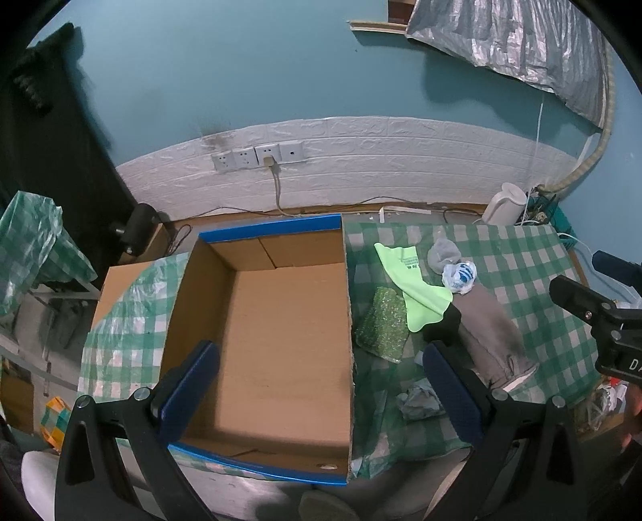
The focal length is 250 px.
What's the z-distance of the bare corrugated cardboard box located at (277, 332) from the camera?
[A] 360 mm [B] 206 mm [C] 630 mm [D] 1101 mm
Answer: A
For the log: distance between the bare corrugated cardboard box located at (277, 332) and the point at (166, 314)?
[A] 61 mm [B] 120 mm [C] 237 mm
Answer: C
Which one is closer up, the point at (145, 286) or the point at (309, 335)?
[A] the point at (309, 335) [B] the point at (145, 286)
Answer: A
